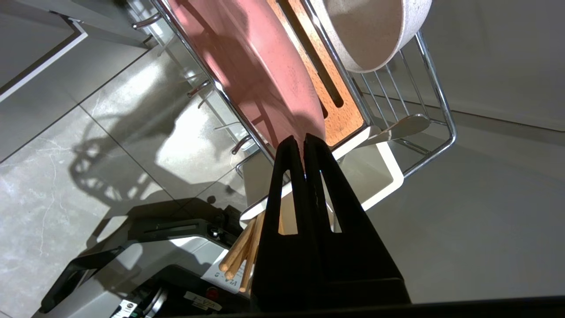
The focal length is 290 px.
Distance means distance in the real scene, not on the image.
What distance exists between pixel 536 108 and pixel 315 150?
1.181 feet

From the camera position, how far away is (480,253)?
0.867 feet

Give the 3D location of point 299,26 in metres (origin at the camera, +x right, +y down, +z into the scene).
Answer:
(0.014, -0.120, 0.254)

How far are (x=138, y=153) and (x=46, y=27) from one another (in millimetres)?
554

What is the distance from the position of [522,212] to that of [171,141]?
75.4 centimetres

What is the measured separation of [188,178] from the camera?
83.9cm

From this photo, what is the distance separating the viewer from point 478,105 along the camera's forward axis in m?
0.42

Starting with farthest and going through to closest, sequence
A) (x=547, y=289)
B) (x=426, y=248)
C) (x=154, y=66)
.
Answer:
(x=154, y=66) > (x=426, y=248) > (x=547, y=289)

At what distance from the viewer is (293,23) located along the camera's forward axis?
0.25 metres

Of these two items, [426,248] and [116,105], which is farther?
[116,105]

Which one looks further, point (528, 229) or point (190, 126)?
point (190, 126)

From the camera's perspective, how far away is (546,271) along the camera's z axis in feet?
0.73

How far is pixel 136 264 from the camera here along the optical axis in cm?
63.6

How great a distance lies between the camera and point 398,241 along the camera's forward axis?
33.3 cm

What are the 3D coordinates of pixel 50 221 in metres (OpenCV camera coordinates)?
(-0.657, 0.166, 0.808)

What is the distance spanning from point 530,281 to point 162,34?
2.202 ft

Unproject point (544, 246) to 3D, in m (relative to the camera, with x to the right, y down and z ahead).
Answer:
(0.217, 0.069, 0.237)

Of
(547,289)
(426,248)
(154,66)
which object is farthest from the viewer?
(154,66)

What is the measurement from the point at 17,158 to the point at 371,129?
2.981 ft

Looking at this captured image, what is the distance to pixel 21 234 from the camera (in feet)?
2.63

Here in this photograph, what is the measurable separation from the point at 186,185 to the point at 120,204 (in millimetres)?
195

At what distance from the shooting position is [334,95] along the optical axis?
10.78 inches
